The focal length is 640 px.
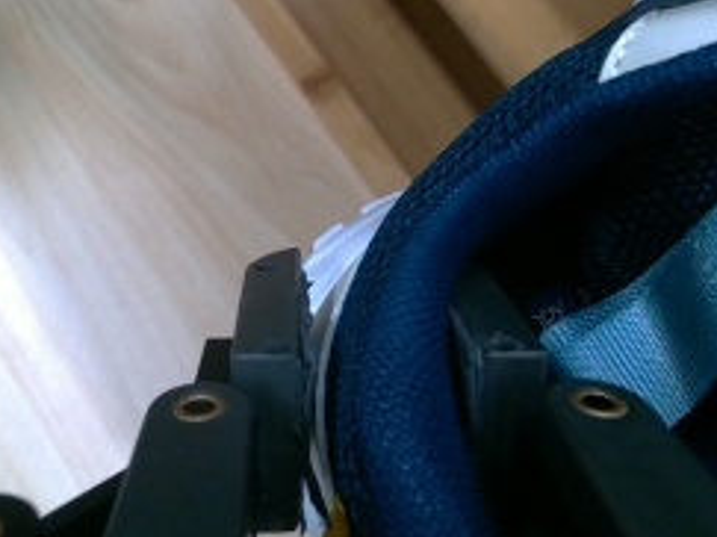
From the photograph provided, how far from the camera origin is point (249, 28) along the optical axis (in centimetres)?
37.8

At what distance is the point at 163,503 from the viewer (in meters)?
0.06

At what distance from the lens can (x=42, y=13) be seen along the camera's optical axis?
0.37m

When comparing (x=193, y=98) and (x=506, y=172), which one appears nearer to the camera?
(x=506, y=172)

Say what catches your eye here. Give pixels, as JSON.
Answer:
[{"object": "held sneaker", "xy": [641, 154]}]

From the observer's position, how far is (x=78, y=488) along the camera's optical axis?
0.33 metres

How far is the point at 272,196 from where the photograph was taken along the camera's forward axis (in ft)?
1.19

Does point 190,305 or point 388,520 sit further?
point 190,305

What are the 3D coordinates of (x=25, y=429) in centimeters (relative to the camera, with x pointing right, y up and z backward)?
(-17.8, -8.6, -33.0)

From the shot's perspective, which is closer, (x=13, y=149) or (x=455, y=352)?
(x=455, y=352)

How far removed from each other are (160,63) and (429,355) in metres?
0.34

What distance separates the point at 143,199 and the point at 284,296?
0.29 metres

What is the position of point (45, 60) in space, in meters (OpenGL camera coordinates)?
(-0.185, 0.123, -0.362)

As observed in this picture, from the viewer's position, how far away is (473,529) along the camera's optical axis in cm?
6.8

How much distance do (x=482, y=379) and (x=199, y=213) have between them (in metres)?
0.30

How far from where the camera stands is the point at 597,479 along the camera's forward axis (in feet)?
0.20

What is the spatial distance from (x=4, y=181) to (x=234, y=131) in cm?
13.4

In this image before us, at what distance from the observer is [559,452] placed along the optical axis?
0.07 m
